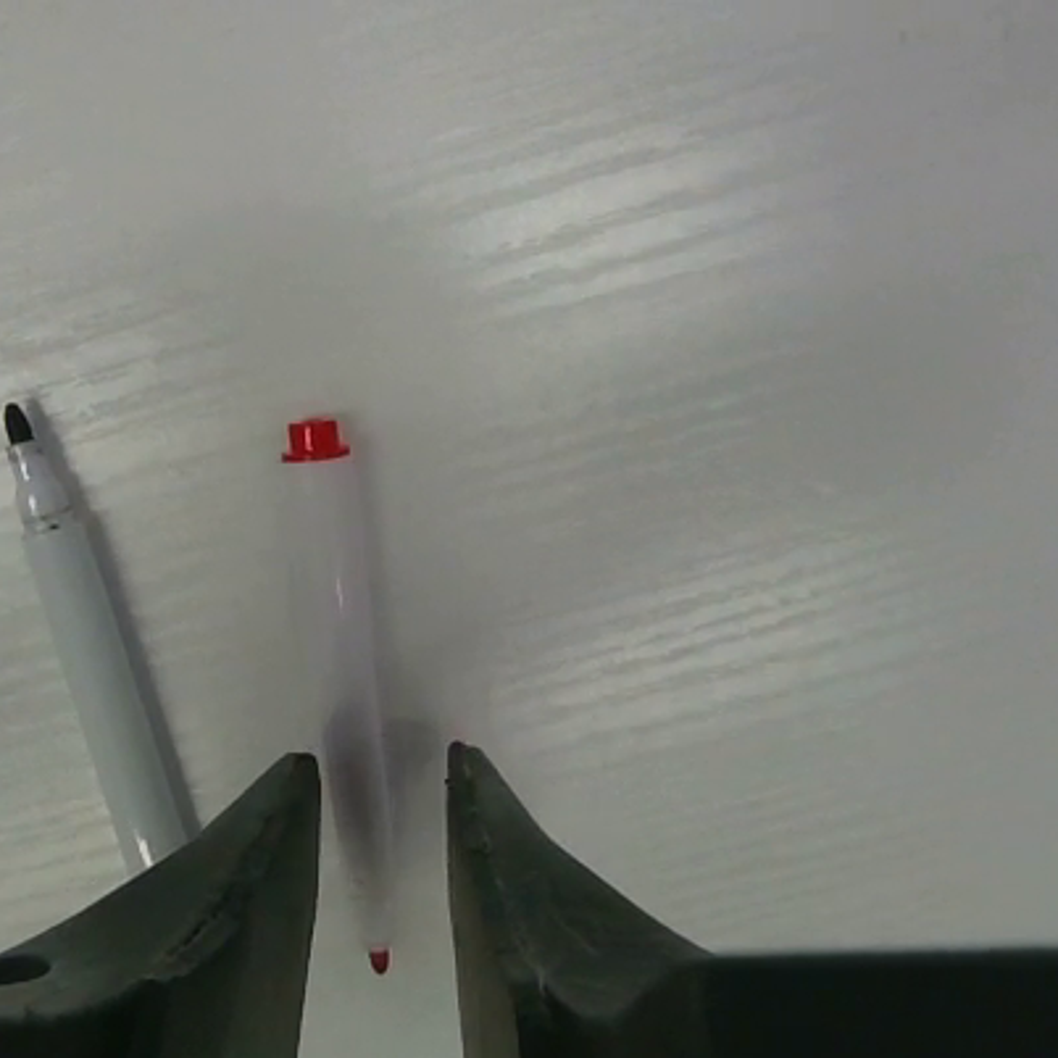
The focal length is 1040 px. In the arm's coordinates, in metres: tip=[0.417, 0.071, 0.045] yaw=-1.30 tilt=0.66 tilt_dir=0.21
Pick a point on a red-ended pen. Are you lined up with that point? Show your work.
Red-ended pen: pixel (327, 506)
Where the gripper would land if lowered straight down: (381, 748)
Gap right in the picture ≈ -0.006 m
Gap up in the picture ≈ 0.038 m
Picture right, in the arm's axes = (cos(yaw), sin(yaw)) = (cos(-1.30), sin(-1.30)) = (0.267, -0.964)
Picture up, in the arm's axes = (-sin(yaw), cos(yaw)) = (0.964, 0.267)
Move = gap right * picture right + gap up * picture up = -0.006 * (0.267, -0.964) + 0.038 * (0.964, 0.267) = (0.035, 0.016) m
Target = tip + move = (0.417, 0.071) + (0.035, 0.016) = (0.452, 0.087) m
Distance to move = sqrt(0.035^2 + 0.016^2) = 0.038 m
Lined up (within 0.02 m)? 0.038 >= 0.02, so no
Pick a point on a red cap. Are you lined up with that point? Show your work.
Red cap: pixel (317, 440)
Where the gripper would land if lowered straight down: (381, 748)
Gap right in the picture ≈ -0.008 m
Gap up in the picture ≈ 0.047 m
Picture right, in the arm's axes = (cos(yaw), sin(yaw)) = (cos(-1.30), sin(-1.30)) = (0.267, -0.964)
Picture up, in the arm's axes = (-sin(yaw), cos(yaw)) = (0.964, 0.267)
Move = gap right * picture right + gap up * picture up = -0.008 * (0.267, -0.964) + 0.047 * (0.964, 0.267) = (0.043, 0.020) m
Target = tip + move = (0.417, 0.071) + (0.043, 0.020) = (0.460, 0.091) m
Distance to move = sqrt(0.043^2 + 0.020^2) = 0.047 m
Lined up (within 0.02 m)? 0.047 >= 0.02, so no
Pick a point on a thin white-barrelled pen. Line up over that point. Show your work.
Thin white-barrelled pen: pixel (117, 725)
Where the gripper would land if lowered straight down: (381, 748)
Gap right in the picture ≈ -0.039 m
Gap up in the picture ≈ 0.007 m
Picture right, in the arm's axes = (cos(yaw), sin(yaw)) = (cos(-1.30), sin(-1.30)) = (0.267, -0.964)
Picture up, in the arm's axes = (-sin(yaw), cos(yaw)) = (0.964, 0.267)
Move = gap right * picture right + gap up * picture up = -0.039 * (0.267, -0.964) + 0.007 * (0.964, 0.267) = (-0.004, 0.039) m
Target = tip + move = (0.417, 0.071) + (-0.004, 0.039) = (0.413, 0.110) m
Distance to move = sqrt((-0.004)^2 + 0.039^2) = 0.039 m
Lined up already (within 0.02 m)? 0.039 >= 0.02, so no
